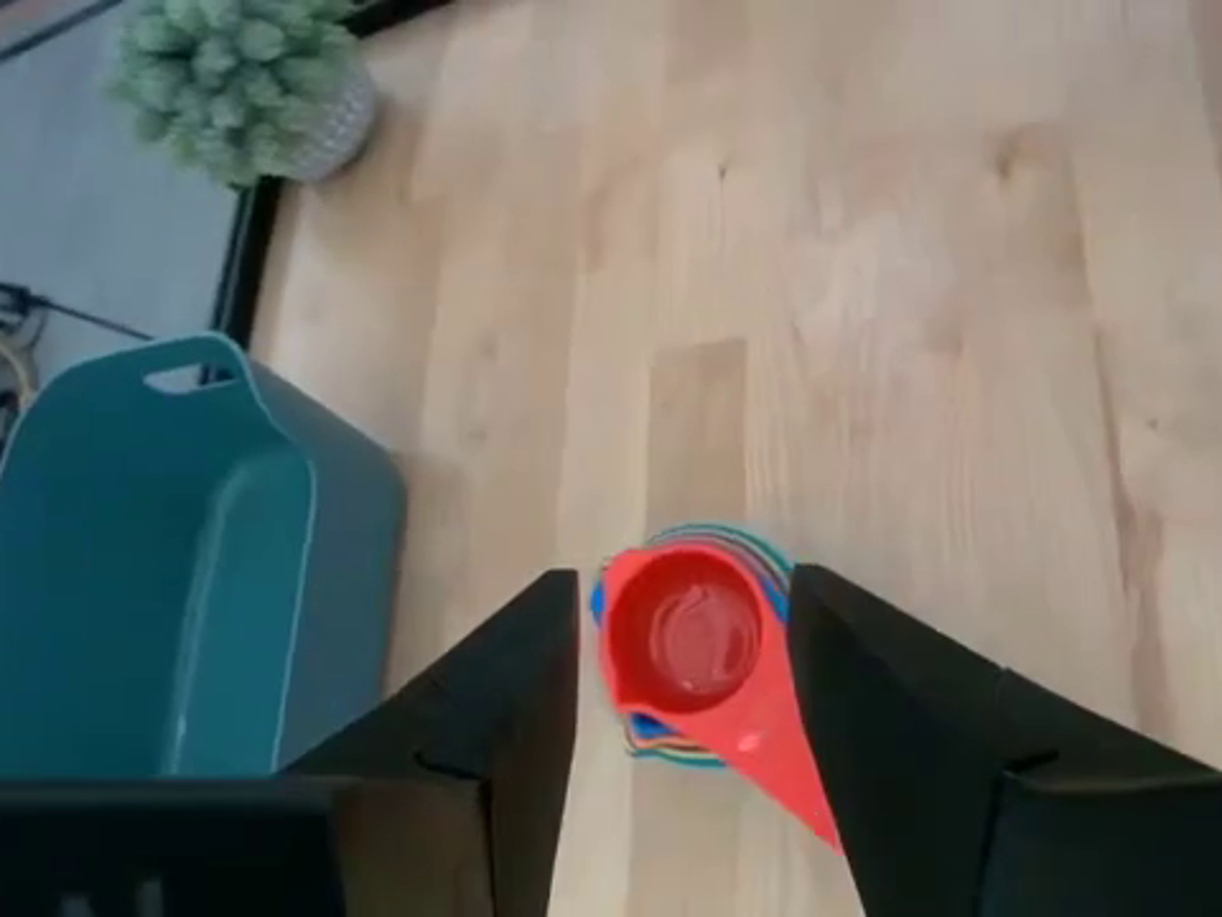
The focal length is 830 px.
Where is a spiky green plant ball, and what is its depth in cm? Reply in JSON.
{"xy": [245, 75], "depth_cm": 45.8}
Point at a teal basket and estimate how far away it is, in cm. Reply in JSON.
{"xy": [131, 587], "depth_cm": 46.6}
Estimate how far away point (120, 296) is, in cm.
235.5
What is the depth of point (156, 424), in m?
0.46
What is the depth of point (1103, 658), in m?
0.28
